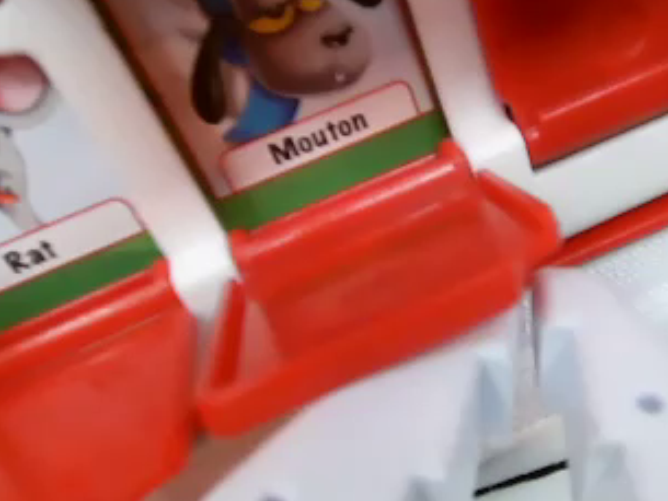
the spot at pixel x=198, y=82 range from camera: 76 millimetres.
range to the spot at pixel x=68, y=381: 77 millimetres.
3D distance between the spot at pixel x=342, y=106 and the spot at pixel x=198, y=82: 14 millimetres.
